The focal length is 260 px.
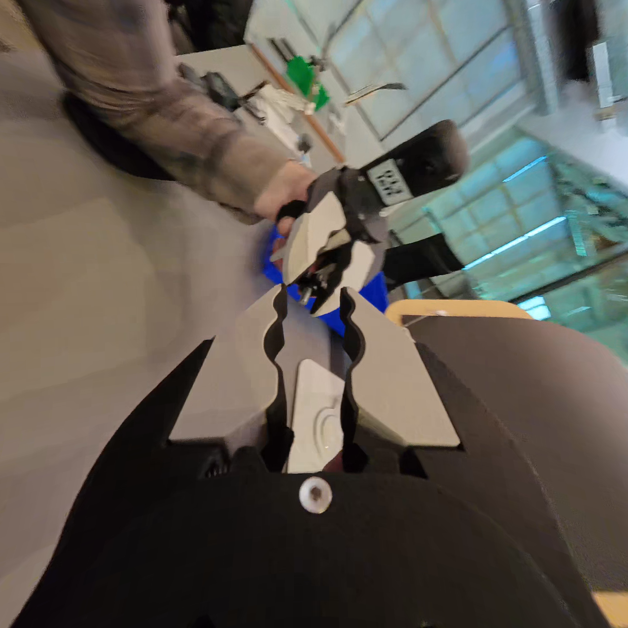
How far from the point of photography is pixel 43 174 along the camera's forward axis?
276 mm

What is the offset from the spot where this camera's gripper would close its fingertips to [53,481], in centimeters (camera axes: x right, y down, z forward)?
(-18.7, 13.4, 3.5)

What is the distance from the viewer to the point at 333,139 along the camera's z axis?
67.80 inches

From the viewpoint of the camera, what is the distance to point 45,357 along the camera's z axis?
8.43 inches

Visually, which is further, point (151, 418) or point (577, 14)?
point (577, 14)

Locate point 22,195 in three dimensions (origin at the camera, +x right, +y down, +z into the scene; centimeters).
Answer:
(-28.0, -11.4, 25.3)

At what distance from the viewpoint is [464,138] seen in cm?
447.9

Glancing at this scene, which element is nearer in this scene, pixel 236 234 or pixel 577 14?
pixel 236 234

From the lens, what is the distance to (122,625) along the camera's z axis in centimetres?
3.6

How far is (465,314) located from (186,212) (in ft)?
1.490

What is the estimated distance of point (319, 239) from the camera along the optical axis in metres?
0.193

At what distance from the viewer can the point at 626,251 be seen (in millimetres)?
1312

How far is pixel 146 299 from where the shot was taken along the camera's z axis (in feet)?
0.980

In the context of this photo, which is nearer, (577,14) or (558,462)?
(558,462)

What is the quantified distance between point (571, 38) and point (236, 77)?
484.8cm

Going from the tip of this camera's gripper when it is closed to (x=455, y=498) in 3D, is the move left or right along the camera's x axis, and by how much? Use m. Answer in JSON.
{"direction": "right", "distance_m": 0.026}

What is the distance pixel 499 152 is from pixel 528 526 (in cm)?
586.9

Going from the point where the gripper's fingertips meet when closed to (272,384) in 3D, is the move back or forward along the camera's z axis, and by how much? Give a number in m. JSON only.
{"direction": "back", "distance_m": 0.076}

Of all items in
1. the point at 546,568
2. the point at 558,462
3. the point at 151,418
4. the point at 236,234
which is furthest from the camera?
the point at 236,234

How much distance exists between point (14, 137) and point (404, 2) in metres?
5.238

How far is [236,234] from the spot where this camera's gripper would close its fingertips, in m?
0.376

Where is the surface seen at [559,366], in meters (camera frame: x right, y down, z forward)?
(0.332, 0.071, 0.357)

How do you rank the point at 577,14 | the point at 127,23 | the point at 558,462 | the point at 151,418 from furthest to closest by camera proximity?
1. the point at 577,14
2. the point at 558,462
3. the point at 127,23
4. the point at 151,418

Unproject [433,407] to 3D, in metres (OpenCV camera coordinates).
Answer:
(0.032, 0.025, 0.071)

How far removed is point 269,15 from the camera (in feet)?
11.642

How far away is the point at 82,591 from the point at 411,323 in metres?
0.385
